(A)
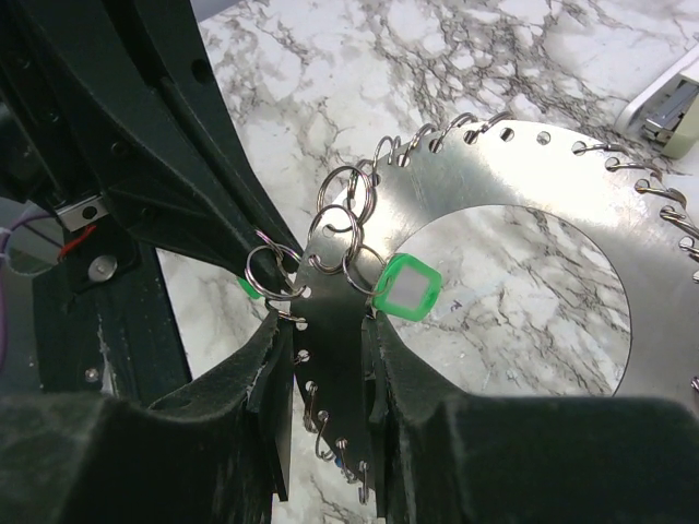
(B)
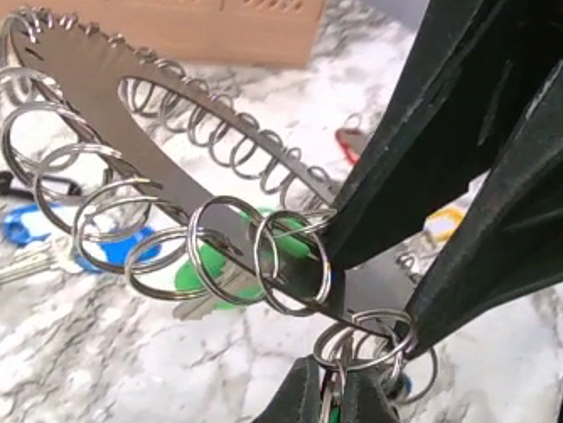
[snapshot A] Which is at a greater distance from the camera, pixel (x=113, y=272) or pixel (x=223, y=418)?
Pixel (x=113, y=272).
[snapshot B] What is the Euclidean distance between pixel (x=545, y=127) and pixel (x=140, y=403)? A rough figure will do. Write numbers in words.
Two hundred forty-five millimetres.
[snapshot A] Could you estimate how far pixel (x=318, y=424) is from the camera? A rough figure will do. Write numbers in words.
One hundred forty-seven millimetres.
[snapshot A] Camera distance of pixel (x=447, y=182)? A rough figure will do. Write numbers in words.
One hundred thirty-nine millimetres.
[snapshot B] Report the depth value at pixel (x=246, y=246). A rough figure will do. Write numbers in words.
One hundred fifty-three millimetres.
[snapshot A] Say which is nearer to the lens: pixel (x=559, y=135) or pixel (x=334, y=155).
Pixel (x=559, y=135).
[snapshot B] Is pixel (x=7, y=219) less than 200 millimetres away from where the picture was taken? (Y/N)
N.
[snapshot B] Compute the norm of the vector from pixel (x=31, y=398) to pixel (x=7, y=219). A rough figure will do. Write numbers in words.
One hundred nine millimetres.
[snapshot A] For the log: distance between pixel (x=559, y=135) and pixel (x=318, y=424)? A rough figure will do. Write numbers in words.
One hundred twenty-four millimetres.
